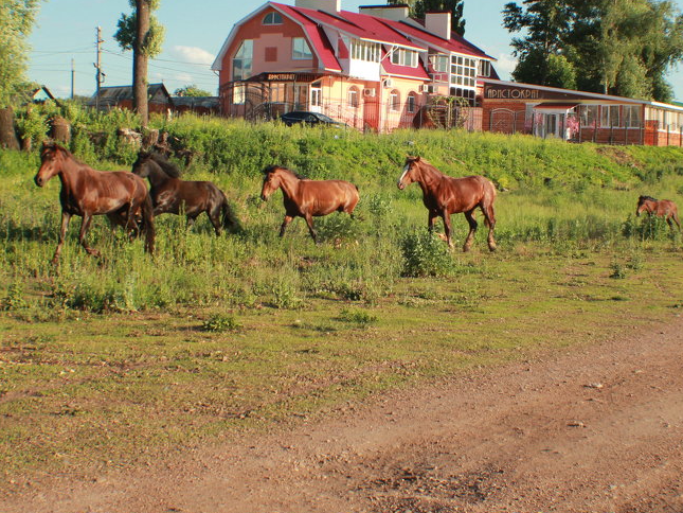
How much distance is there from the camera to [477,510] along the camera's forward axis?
553cm

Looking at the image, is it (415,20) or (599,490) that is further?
(415,20)

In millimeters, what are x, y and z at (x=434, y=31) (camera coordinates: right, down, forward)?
(7684, -18529, 69803)

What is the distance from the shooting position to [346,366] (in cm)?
901

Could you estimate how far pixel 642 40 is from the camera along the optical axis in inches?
2782

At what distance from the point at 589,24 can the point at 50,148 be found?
65.7m

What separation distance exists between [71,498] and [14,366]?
3.54 metres

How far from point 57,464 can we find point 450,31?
68.5m

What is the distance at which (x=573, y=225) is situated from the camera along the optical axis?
2333cm

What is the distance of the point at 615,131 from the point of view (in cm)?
5816

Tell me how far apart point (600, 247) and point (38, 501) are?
17.2 meters

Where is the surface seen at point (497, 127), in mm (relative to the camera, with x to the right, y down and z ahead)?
(10949, -9059, 60118)

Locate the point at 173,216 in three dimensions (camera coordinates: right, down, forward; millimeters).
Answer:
(-3814, -909, 19504)

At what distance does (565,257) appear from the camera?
1858cm

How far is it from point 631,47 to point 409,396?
2713 inches

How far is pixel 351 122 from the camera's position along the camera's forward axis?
2065 inches

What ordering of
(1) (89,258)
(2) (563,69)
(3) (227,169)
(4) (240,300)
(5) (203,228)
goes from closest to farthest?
(4) (240,300)
(1) (89,258)
(5) (203,228)
(3) (227,169)
(2) (563,69)

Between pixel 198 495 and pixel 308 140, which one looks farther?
pixel 308 140

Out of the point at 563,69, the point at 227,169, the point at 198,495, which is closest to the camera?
the point at 198,495

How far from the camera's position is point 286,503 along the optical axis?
5578 millimetres

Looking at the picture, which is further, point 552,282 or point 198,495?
point 552,282

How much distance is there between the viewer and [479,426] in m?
7.17

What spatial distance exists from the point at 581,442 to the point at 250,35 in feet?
180
